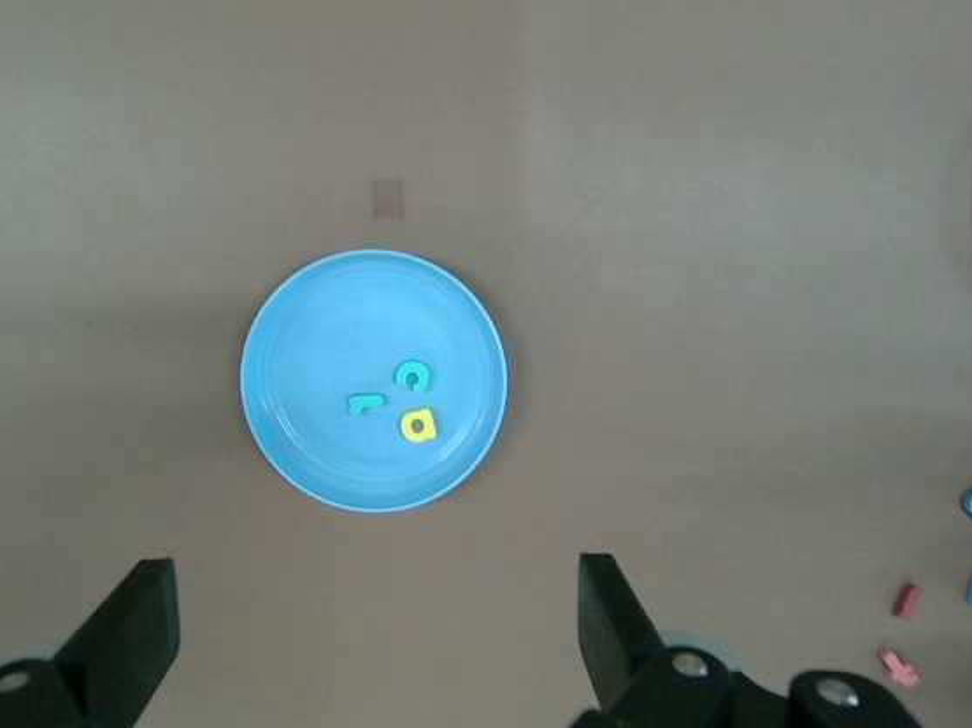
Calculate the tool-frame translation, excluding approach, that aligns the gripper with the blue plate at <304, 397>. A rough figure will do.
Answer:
8 cm left / 3 cm down
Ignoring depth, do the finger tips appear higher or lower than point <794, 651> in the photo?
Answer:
higher
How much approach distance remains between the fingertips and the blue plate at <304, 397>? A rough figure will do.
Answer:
35 cm
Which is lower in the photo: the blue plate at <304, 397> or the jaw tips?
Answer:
the jaw tips
